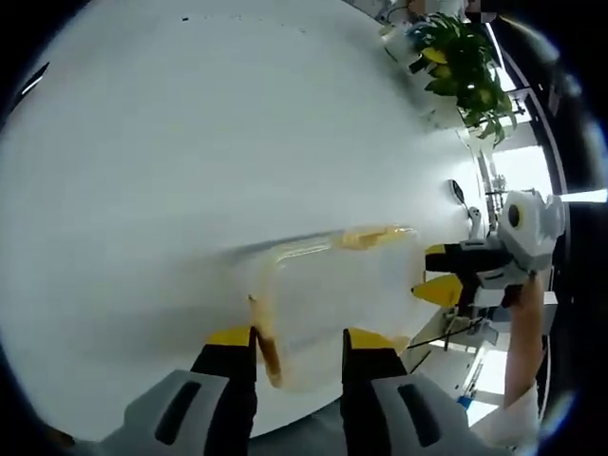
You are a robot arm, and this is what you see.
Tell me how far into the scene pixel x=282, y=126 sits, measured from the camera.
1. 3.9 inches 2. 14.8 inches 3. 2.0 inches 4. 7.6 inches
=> 4.
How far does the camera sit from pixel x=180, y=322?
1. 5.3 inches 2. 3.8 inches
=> 1.
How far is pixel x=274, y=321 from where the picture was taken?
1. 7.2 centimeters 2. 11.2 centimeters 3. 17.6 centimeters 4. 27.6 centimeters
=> 3.
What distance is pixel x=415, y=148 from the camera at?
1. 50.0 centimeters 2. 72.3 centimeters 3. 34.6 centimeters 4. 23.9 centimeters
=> 3.
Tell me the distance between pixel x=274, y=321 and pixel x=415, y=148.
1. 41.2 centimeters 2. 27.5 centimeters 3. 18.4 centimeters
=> 1.
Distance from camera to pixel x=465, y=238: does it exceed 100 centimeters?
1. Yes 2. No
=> 2.
